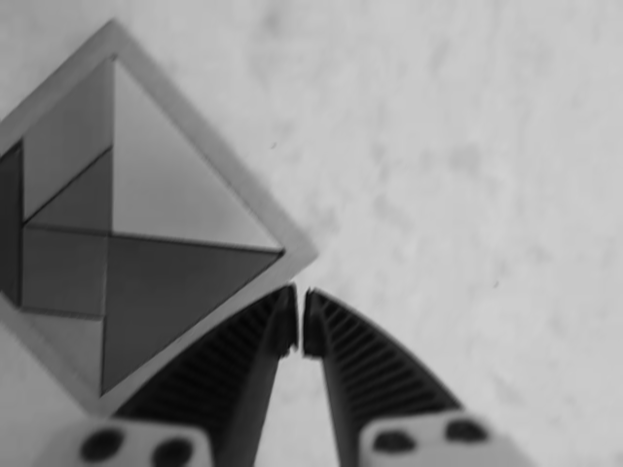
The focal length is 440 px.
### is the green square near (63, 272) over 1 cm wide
yes

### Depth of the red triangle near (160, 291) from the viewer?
around 18 cm

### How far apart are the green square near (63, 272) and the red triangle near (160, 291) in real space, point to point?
around 4 cm

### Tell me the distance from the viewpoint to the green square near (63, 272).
around 17 cm

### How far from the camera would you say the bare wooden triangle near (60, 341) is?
around 18 cm

